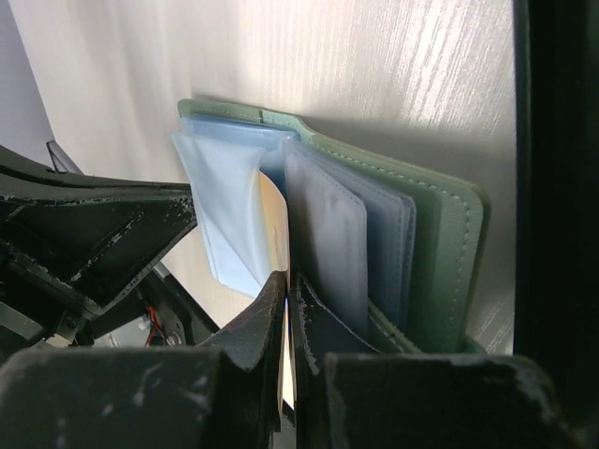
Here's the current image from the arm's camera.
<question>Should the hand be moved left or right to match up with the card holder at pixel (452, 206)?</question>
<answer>Relative to the gripper, the card holder at pixel (452, 206) is on the right.</answer>
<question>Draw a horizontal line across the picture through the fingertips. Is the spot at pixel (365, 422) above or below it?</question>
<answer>In the picture, the spot at pixel (365, 422) is below the fingertips.</answer>
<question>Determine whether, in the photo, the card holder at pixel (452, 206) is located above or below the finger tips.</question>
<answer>The card holder at pixel (452, 206) appears above the finger tips in the photo.</answer>
